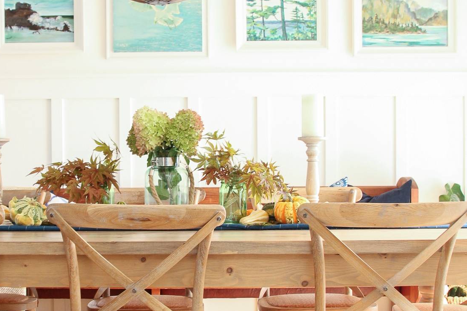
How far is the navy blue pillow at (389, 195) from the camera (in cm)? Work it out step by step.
Opposite edges: (359, 200), (412, 185)
Physical span ≈ 31.7 cm
Span in pixels = √((412 − 359)² + (200 − 185)²) = 55 px
Focal length ≈ 620 px
Distance = focal length × physical span / span in pixels = 620 × 31.7 / 55 = 357.3 cm
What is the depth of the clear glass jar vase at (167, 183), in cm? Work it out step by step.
Opposite edges: (167, 157), (167, 204)
Physical span ≈ 15.6 cm
Span in pixels = 204 − 157 = 47 px
Distance = focal length × physical span / span in pixels = 620 × 15.6 / 47 = 205.8 cm
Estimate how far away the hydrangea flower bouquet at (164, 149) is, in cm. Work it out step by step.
Opposite edges: (163, 112), (163, 204)
Physical span ≈ 30.0 cm
Span in pixels = 204 − 112 = 92 px
Distance = focal length × physical span / span in pixels = 620 × 30.0 / 92 = 202.2 cm
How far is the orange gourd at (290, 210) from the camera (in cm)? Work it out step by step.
Opposite edges: (274, 203), (307, 203)
Physical span ≈ 10.4 cm
Span in pixels = 307 − 274 = 33 px
Distance = focal length × physical span / span in pixels = 620 × 10.4 / 33 = 195.4 cm
